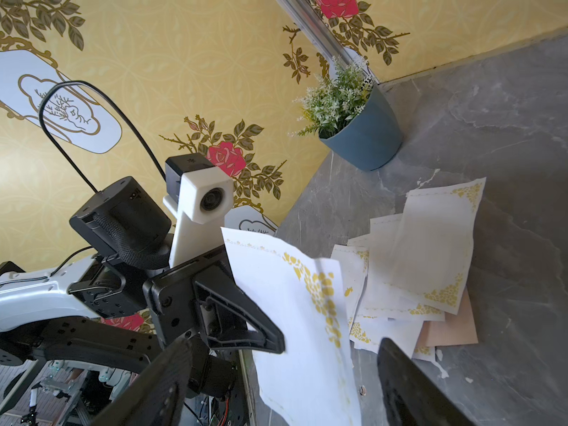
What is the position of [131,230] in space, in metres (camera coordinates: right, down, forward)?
(-0.126, 0.014, 0.194)

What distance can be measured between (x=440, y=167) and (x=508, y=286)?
0.195 metres

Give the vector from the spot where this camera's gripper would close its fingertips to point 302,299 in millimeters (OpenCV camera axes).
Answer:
(12, -8, 32)

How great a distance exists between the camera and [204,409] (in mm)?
514

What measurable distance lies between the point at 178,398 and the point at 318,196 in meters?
0.563

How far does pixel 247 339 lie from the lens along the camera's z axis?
0.164 meters

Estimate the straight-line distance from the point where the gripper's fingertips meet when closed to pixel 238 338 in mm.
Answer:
86

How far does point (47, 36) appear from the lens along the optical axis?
1.678ft

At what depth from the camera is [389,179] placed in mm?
458

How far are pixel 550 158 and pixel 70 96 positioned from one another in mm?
870

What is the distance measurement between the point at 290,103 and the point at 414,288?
1.881ft

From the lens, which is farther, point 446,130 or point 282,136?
point 282,136

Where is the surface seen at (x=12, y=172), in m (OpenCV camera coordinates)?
(-0.650, -0.089, 0.552)

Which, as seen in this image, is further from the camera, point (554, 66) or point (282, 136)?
point (282, 136)

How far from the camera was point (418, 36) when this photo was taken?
20.18 inches

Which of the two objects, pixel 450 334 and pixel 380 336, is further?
pixel 380 336

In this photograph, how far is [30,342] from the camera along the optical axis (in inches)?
13.43

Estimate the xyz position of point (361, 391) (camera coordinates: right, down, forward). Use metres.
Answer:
(0.095, 0.206, 0.298)

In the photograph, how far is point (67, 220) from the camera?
1.999 feet

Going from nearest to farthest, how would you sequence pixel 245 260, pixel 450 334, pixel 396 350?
pixel 396 350 → pixel 245 260 → pixel 450 334

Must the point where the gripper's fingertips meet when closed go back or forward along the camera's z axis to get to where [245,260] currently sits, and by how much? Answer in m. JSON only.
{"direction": "forward", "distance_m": 0.054}

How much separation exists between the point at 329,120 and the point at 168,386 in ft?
1.373

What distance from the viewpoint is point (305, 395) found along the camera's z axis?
15.7cm

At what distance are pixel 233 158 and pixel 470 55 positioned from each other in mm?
568

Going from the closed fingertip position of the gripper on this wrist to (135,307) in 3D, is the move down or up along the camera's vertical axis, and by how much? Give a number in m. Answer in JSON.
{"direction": "down", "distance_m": 0.038}

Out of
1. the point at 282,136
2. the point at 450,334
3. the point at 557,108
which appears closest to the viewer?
the point at 450,334

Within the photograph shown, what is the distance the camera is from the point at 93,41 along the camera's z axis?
1.765 ft
